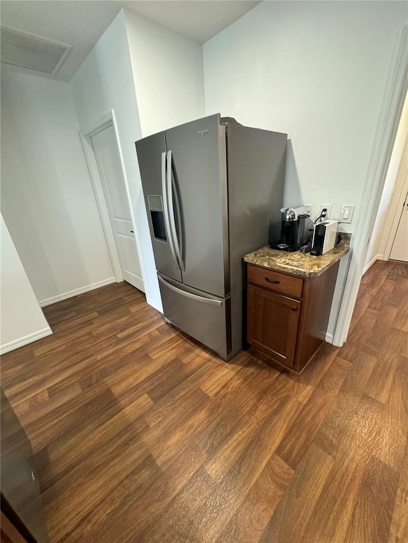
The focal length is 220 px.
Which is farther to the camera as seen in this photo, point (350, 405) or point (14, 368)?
point (14, 368)

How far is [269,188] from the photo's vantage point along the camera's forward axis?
1630 mm

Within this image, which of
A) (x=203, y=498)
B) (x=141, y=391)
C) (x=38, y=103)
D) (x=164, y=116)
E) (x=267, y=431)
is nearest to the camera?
(x=203, y=498)

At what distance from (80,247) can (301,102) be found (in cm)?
302

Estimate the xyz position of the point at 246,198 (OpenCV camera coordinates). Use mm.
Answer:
(283, -489, 1446)

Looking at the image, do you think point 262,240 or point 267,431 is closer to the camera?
point 267,431

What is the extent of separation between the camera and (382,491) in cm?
103

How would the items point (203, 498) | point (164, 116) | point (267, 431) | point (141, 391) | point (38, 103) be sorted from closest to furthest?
point (203, 498), point (267, 431), point (141, 391), point (164, 116), point (38, 103)

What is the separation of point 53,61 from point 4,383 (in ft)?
9.87

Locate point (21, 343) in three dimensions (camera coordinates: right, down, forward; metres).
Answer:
(-1.82, 0.72, 2.17)

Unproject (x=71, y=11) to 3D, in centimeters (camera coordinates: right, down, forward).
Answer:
(-95, -187, 156)

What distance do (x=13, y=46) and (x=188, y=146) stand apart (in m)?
2.05

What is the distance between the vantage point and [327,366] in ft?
5.60

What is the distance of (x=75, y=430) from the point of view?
1.39 m

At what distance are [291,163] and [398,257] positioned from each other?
292cm

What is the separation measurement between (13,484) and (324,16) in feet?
9.03

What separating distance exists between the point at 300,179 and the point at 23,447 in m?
2.35

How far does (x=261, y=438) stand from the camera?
1.27 metres

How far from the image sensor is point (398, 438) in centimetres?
122

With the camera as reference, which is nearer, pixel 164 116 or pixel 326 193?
pixel 326 193

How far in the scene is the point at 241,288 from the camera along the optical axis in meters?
1.67

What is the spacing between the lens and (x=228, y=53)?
188cm

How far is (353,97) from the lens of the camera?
1.37m
